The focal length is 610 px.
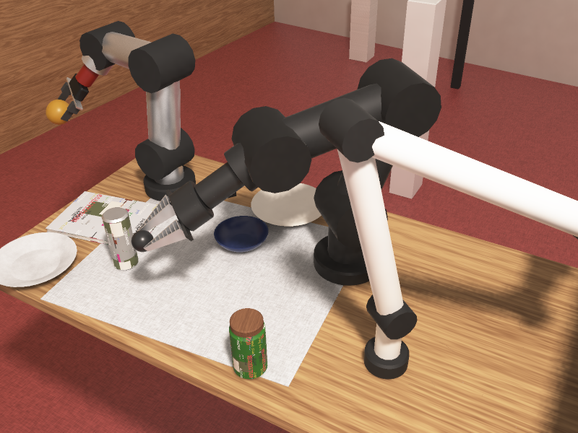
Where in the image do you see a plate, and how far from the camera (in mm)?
(287,206), 1461 mm

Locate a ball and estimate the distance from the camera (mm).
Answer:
[141,239], 1067 mm

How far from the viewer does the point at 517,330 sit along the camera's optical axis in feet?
3.718

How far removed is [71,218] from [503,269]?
984mm

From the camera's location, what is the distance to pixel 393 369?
3.377 ft

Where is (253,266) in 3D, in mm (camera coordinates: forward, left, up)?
(1293, 76, -107)

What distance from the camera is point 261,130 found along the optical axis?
1.009 meters

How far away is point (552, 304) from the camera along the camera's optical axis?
1.186 metres

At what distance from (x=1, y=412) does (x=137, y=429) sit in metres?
0.472

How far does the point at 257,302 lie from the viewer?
1204mm

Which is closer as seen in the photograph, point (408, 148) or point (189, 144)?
point (408, 148)

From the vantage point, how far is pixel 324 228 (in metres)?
1.396

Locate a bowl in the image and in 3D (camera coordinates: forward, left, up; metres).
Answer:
(240, 233), at (1.380, 0.110, -0.039)

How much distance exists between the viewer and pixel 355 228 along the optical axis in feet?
3.806

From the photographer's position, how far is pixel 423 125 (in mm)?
1074

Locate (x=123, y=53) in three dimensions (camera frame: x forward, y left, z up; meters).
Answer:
(1.399, 0.382, 0.378)

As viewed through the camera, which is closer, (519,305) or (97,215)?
(519,305)

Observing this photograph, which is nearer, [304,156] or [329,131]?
[329,131]

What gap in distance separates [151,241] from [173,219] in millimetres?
373

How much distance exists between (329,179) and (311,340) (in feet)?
1.049
